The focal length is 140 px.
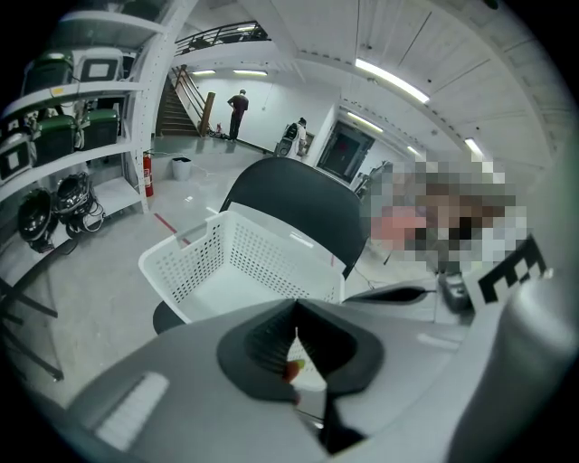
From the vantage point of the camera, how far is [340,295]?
10.40 inches

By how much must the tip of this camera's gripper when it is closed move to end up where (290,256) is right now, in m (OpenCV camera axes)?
(-0.015, 0.010, 0.237)

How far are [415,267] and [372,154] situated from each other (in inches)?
183.06

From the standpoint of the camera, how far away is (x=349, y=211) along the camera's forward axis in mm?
368

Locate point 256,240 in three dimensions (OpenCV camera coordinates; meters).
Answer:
(-0.101, 0.022, 0.360)

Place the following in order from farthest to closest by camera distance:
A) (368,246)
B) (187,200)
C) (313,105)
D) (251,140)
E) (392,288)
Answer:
(251,140) > (313,105) > (368,246) > (187,200) > (392,288)

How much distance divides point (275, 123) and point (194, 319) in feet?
15.204

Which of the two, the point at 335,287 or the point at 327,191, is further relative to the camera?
the point at 327,191

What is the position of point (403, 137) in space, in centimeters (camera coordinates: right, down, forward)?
(350.1, -299.6, 310.6)

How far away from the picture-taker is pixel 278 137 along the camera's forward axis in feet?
11.643

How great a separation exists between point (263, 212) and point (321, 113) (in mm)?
4192

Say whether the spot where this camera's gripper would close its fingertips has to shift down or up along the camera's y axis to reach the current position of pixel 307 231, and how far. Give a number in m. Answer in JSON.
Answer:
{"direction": "up", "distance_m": 0.053}

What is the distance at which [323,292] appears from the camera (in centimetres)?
35.0

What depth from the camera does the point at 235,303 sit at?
0.356 meters

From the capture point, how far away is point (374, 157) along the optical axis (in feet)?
15.395

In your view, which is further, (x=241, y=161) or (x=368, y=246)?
(x=241, y=161)

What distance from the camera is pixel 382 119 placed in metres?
3.088

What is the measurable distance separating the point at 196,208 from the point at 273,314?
4.987 feet

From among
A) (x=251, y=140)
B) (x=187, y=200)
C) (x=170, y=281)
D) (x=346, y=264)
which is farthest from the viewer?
(x=251, y=140)

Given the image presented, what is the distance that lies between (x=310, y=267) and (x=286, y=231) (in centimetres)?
13.5

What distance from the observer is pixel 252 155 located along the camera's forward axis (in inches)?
137.67

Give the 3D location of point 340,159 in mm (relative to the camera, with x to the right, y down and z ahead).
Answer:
(2026, -3136, 5338)

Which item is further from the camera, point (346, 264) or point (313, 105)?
point (313, 105)

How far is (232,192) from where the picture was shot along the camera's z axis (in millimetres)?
398

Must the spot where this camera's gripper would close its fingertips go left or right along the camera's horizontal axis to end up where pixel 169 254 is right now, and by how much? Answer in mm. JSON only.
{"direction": "left", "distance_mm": 250}

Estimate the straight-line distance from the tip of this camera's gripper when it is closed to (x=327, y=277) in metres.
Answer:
0.245

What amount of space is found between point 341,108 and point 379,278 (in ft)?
17.165
